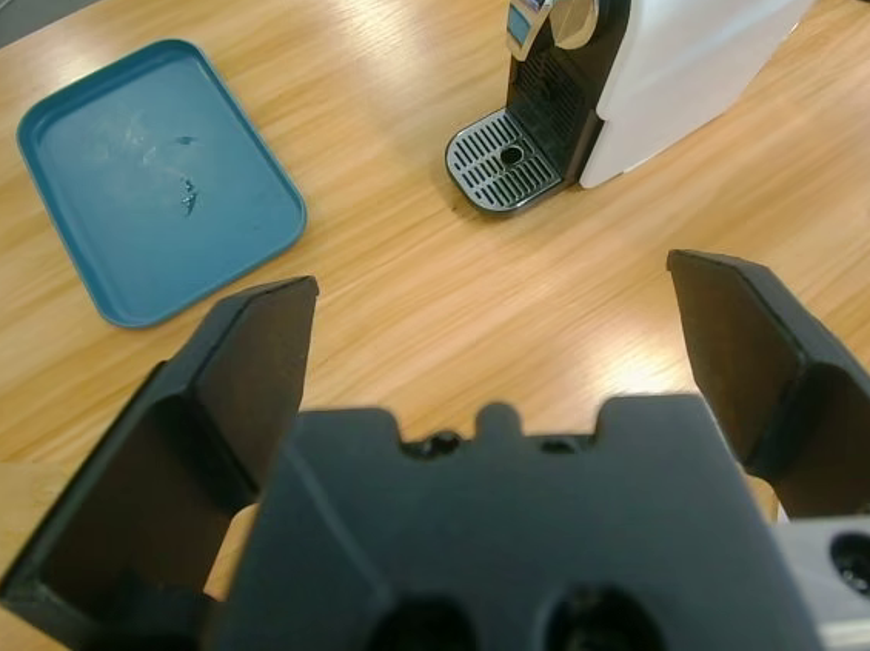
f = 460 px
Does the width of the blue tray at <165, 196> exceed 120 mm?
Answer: Yes
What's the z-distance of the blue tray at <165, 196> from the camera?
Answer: 37.5 cm
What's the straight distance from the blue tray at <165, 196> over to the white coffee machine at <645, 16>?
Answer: 37.8 cm
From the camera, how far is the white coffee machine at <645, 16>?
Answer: 22.6 cm
